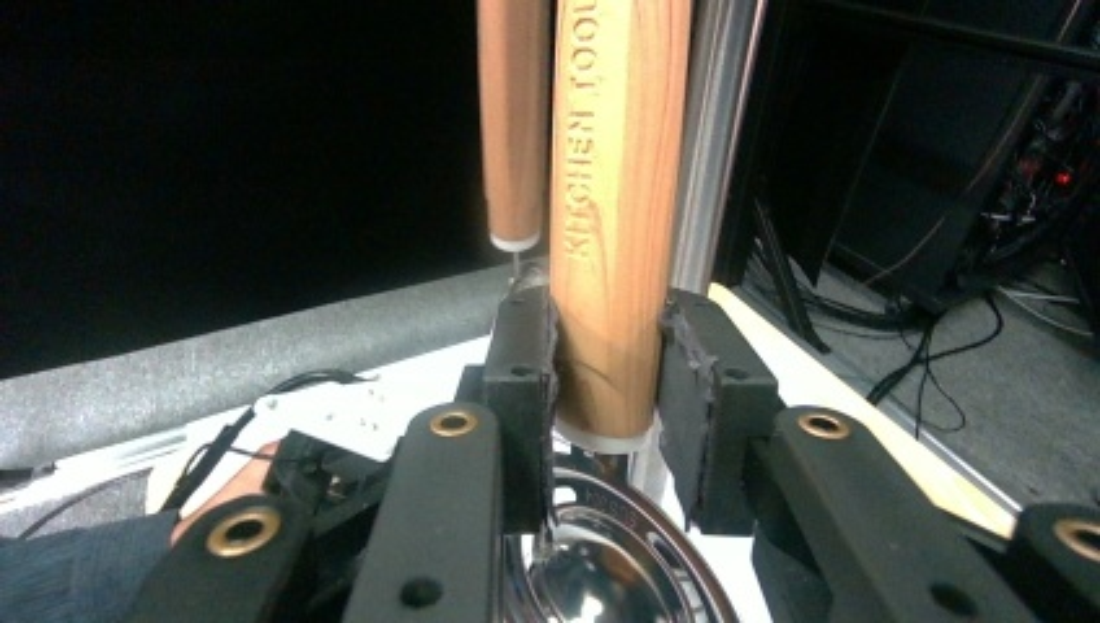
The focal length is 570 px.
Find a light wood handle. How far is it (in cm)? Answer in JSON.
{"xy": [621, 76], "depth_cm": 8.5}
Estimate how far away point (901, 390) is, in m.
1.42
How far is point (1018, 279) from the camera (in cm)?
177.4
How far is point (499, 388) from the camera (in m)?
0.07
